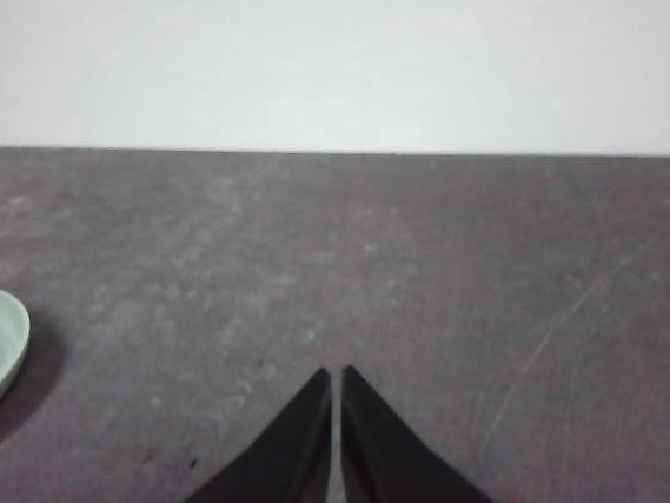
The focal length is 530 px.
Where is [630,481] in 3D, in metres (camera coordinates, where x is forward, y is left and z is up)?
(0.261, -0.145, -0.113)

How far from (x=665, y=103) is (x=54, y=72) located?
790mm

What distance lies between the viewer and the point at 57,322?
15.45 inches

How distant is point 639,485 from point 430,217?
1.064 feet

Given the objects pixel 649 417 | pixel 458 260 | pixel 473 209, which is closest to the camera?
pixel 649 417

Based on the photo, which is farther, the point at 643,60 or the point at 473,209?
the point at 643,60

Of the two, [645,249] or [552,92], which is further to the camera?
[552,92]

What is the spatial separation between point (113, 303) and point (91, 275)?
58 millimetres

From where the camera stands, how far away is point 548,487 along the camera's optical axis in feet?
0.851

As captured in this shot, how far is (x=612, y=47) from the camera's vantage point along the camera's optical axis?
63.9 centimetres

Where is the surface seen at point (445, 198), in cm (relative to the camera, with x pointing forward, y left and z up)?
(58.6, -12.2, 5.8)

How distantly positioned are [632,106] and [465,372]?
510 mm

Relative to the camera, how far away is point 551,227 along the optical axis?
0.513 m

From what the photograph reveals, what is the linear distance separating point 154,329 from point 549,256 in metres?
0.330

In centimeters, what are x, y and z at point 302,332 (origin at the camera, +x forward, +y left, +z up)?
(37.5, 2.3, -5.8)

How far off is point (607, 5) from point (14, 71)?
0.756 meters

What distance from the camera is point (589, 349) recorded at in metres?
0.352

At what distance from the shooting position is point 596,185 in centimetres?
60.7

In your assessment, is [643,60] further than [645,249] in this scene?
Yes

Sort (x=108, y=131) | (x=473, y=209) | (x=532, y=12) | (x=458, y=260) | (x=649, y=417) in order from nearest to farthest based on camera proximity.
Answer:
1. (x=649, y=417)
2. (x=458, y=260)
3. (x=473, y=209)
4. (x=532, y=12)
5. (x=108, y=131)

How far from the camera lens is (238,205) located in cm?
57.9

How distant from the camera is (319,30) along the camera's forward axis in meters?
0.661

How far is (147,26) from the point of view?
0.680 m
